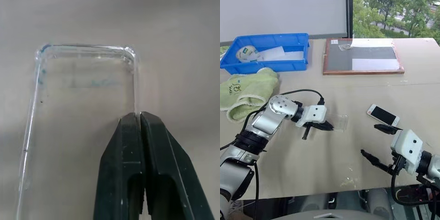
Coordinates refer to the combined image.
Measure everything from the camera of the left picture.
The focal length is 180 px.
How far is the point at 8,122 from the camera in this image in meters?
0.110

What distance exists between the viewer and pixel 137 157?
6.1 cm

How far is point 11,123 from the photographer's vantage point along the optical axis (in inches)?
4.33

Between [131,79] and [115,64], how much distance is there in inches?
0.59

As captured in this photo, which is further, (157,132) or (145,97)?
(145,97)

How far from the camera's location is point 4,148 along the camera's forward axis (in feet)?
0.347

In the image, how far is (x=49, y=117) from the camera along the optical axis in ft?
0.358

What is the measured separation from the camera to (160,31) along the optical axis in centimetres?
11.5

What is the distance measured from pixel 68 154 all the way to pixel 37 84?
1.91 inches

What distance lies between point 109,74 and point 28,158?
2.68 inches

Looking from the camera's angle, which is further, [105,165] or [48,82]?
[48,82]

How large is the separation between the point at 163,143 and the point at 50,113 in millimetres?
71

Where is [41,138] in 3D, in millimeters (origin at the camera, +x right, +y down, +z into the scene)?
(-39, 16, 106)

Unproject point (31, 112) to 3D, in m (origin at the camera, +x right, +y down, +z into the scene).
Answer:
(-0.047, 0.002, 0.111)

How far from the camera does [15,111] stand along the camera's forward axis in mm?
112

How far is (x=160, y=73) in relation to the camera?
0.357 ft

